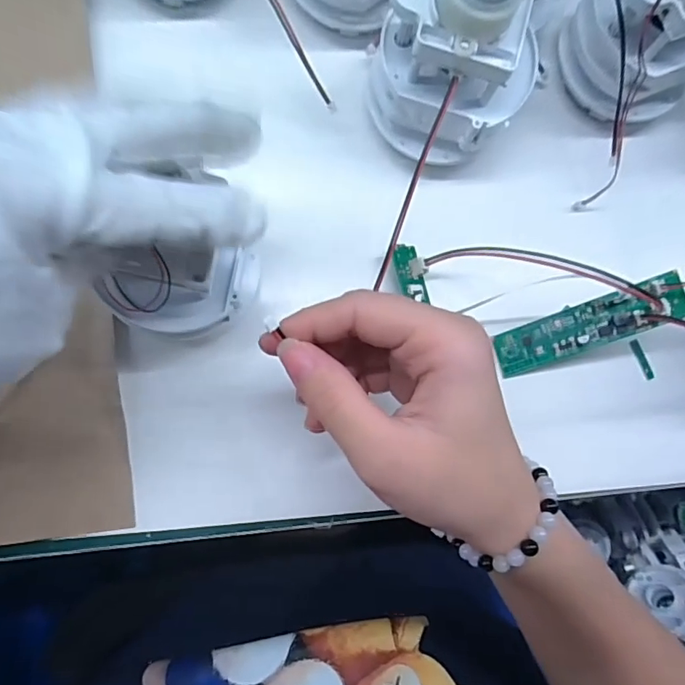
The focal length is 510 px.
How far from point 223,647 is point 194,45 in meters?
0.344

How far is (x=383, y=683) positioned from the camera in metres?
0.277

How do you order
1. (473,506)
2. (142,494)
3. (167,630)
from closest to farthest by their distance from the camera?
(473,506) → (142,494) → (167,630)

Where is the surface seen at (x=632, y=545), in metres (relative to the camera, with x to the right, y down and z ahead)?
(0.325, 0.232, 0.563)

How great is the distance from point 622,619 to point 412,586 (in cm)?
14.0

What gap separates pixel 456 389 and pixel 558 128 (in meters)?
0.202

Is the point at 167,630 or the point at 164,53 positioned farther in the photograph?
the point at 167,630

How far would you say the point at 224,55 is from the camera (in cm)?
28.4

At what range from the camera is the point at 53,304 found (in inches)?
5.55

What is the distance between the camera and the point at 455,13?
21.4 centimetres

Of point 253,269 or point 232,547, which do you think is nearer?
point 253,269

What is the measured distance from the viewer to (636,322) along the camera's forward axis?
9.34 inches

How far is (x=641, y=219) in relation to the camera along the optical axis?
0.990 feet

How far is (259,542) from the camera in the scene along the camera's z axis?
33.0 centimetres

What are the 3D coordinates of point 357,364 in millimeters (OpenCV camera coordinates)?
(5, 10, 203)

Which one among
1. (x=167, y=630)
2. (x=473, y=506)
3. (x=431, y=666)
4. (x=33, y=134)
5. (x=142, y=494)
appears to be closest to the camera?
(x=33, y=134)

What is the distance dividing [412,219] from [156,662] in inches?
12.66

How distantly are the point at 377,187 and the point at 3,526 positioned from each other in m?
0.235

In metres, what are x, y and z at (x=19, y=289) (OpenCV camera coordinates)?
(-0.082, -0.013, 0.128)

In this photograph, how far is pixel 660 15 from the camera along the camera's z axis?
24.1 centimetres

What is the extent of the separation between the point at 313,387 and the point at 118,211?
7.6 cm

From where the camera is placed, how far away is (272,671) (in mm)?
286

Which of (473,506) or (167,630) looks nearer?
(473,506)
